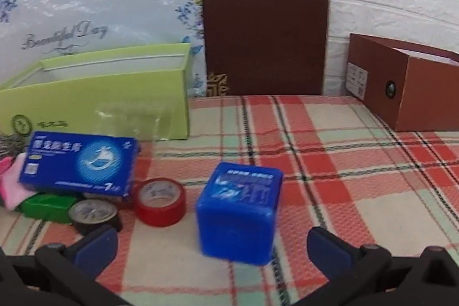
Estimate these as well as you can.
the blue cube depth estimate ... 18.8 cm
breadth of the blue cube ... 5.3 cm
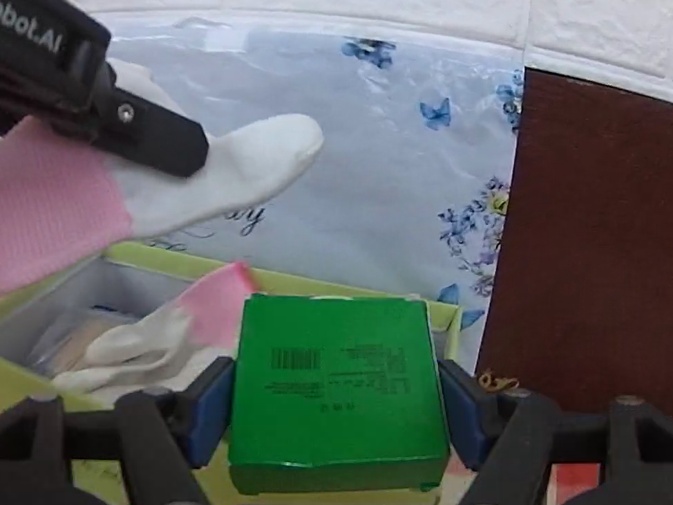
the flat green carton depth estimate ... 12.6 cm
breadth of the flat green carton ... 5.2 cm
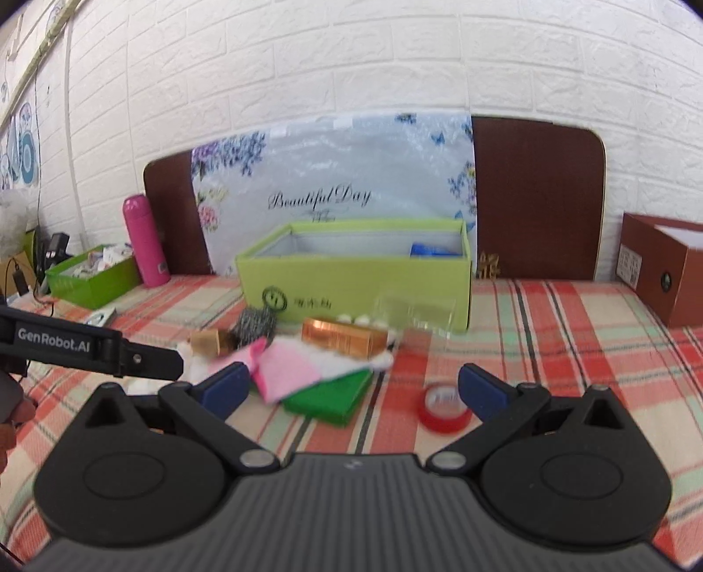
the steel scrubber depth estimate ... 35.3 cm
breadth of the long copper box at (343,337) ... 3.0 cm
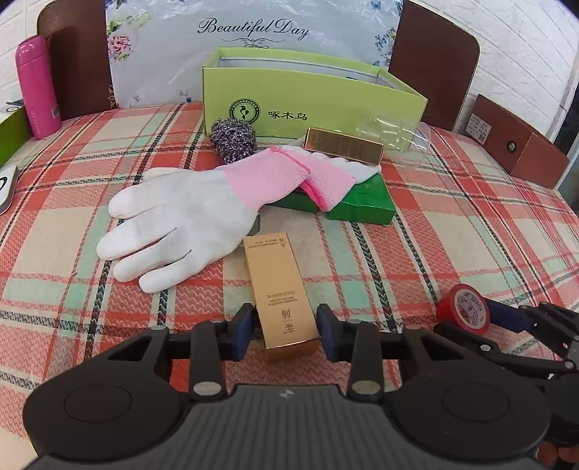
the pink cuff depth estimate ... 20.3 cm
